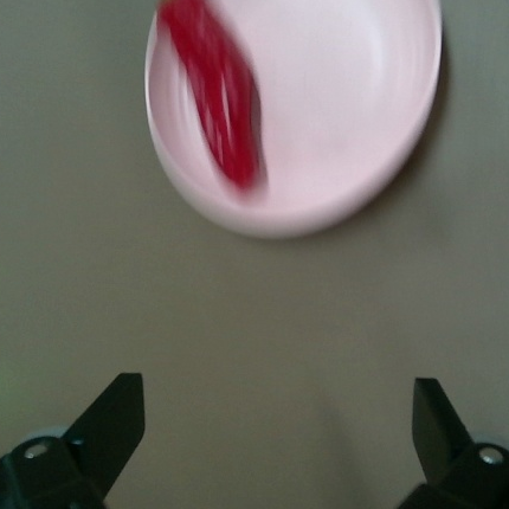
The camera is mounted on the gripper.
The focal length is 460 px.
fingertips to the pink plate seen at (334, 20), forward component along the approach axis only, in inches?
5.4 in
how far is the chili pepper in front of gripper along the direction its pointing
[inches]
5.9 in
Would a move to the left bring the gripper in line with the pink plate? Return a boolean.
False
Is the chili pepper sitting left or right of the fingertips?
Left
